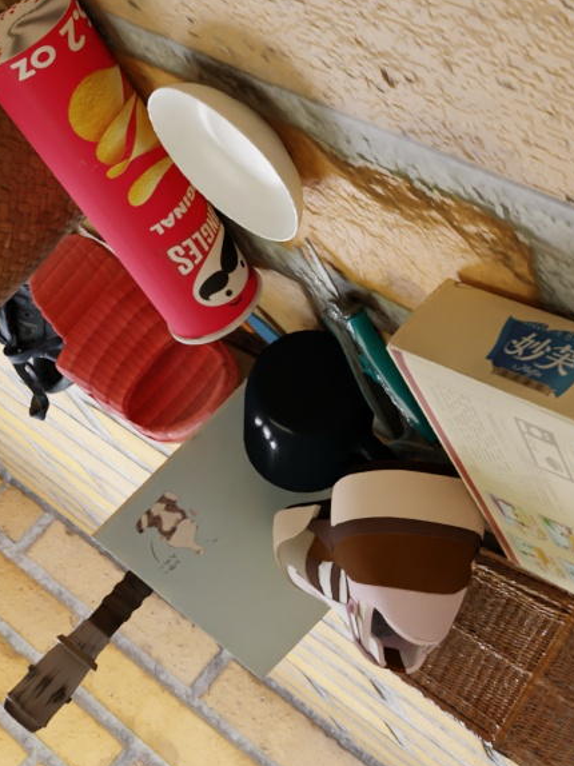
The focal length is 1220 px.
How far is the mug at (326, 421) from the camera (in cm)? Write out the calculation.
Edge pixels: (264, 348), (333, 486)
Physical size across the view ≈ 10.2 cm
Size in pixels = sqrt((333 - 264)^2 + (486 - 348)^2) = 154 px
Distance from the camera = focal length * physical size / size in pixels = 1220 * 10.2 / 154 = 80.8 cm
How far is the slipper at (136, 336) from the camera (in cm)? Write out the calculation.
Edge pixels: (34, 273), (210, 416)
Physical size across the view ≈ 17.5 cm
Size in pixels = sqrt((210 - 34)^2 + (416 - 273)^2) = 227 px
Distance from the camera = focal length * physical size / size in pixels = 1220 * 17.5 / 227 = 94.1 cm
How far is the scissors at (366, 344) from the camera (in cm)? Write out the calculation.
Edge pixels: (301, 240), (429, 445)
Physical size across the view ≈ 14.6 cm
Size in pixels = sqrt((429 - 301)^2 + (445 - 240)^2) = 242 px
Distance from the camera = focal length * physical size / size in pixels = 1220 * 14.6 / 242 = 73.6 cm
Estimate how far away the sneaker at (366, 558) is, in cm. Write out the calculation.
Edge pixels: (272, 535), (484, 535)
Physical size across the view ≈ 14.3 cm
Size in pixels = 484 - 272 = 212 px
Distance from the camera = focal length * physical size / size in pixels = 1220 * 14.3 / 212 = 82.3 cm
